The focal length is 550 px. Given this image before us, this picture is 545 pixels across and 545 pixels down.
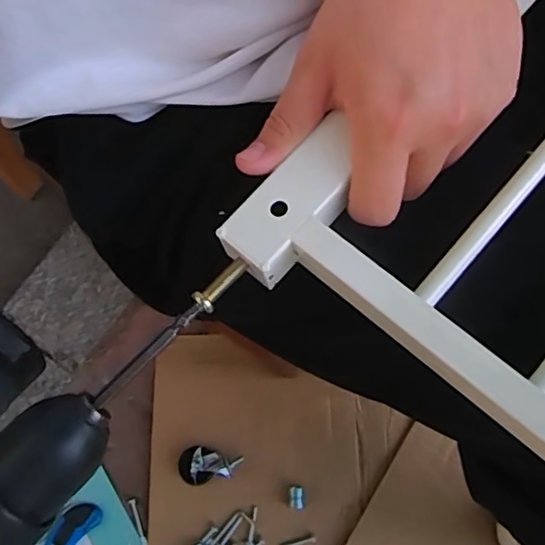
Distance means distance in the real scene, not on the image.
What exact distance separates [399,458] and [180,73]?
58.9 centimetres

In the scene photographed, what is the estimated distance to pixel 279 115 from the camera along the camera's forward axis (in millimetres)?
252

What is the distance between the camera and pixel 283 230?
24.5 centimetres

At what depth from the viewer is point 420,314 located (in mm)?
224

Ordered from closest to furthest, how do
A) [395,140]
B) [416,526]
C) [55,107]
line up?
[395,140], [55,107], [416,526]

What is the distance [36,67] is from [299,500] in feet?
1.928

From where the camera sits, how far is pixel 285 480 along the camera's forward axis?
0.701 meters

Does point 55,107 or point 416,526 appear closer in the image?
point 55,107

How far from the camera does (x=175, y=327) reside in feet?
0.816

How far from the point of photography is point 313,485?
0.699 m

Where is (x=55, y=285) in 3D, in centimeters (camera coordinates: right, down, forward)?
(-31.3, 1.8, 79.5)

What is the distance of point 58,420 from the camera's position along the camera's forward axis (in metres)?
0.232

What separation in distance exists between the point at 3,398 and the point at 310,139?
26.7 centimetres

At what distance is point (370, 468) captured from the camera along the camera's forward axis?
712 millimetres

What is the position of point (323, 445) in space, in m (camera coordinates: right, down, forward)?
(0.067, 0.225, 0.718)

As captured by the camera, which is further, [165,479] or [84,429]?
[165,479]

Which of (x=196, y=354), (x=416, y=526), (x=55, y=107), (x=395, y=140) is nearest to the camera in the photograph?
(x=395, y=140)

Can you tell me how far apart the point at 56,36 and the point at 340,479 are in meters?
0.615

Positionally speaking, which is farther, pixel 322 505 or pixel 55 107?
pixel 322 505

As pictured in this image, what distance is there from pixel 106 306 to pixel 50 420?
1.855 ft

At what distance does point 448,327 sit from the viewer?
0.221 metres

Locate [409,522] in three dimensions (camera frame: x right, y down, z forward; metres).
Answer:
(0.169, 0.309, 0.684)

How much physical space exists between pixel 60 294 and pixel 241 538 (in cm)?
41.2
